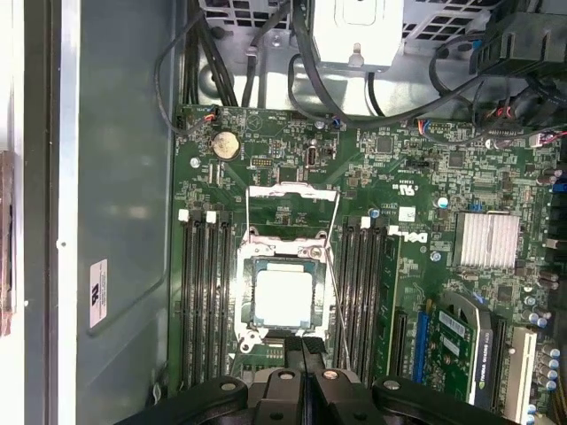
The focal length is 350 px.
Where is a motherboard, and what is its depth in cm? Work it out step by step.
Pixel: (391, 243)
Endpoints: (171, 251), (558, 277)
Apparent span = sqrt((558 - 171)^2 + (277 - 251)^2) = 388 px
Actual span: about 31.3 cm
Depth = focal length * actual span / apparent span = 350 * 31.3 / 388 = 28.2 cm
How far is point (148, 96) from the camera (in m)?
0.221
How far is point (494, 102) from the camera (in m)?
0.276
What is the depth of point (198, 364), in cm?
28.7
